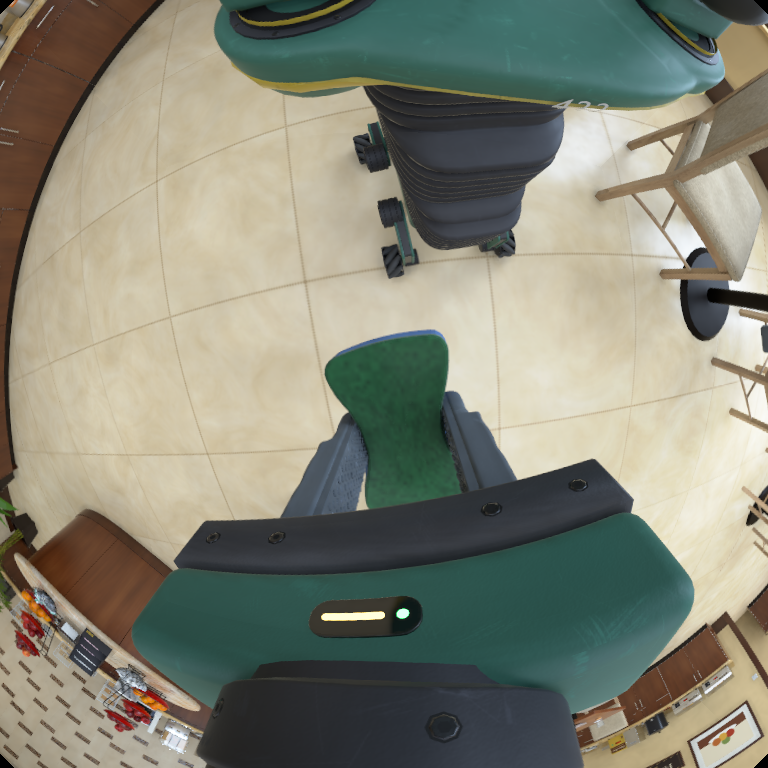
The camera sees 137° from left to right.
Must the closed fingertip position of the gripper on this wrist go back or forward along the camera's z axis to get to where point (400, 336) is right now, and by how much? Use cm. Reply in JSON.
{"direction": "back", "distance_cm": 2.3}

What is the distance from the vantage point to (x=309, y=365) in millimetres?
1273

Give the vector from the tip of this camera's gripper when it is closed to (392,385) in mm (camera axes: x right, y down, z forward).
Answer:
(-7, -20, -26)

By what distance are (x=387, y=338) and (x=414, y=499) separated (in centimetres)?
9.2

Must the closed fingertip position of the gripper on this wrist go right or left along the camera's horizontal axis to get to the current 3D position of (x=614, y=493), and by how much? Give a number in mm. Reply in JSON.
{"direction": "right", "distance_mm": 37}

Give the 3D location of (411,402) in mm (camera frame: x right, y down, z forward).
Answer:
(14, 9, 159)

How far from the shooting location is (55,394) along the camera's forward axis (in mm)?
1467

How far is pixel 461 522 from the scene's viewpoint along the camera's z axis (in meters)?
0.06

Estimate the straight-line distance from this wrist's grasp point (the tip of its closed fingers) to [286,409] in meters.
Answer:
1.23

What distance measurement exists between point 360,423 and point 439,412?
4.0 centimetres

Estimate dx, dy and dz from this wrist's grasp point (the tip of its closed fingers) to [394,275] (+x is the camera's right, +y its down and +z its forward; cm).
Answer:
(2.5, -39.7, 88.6)

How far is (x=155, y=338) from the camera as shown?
4.224 ft

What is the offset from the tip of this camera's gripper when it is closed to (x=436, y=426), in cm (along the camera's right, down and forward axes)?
(1.5, 0.0, -2.5)

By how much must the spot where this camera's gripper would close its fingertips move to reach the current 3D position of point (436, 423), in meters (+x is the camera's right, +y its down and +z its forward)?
(0.015, -0.001, -0.026)

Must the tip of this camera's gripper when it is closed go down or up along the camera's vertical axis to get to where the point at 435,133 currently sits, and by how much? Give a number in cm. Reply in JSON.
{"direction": "up", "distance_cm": 38.7}

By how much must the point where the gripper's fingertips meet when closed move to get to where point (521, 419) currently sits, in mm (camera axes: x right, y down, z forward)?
(574, 130, 1093)

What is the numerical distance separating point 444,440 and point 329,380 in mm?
66

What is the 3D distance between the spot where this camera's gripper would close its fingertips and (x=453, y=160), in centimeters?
41.8

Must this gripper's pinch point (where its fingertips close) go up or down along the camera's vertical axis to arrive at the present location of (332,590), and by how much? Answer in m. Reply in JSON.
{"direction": "down", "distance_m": 0.016}

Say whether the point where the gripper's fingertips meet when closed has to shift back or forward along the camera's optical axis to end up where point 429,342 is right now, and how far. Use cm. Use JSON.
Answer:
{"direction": "back", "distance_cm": 3.4}
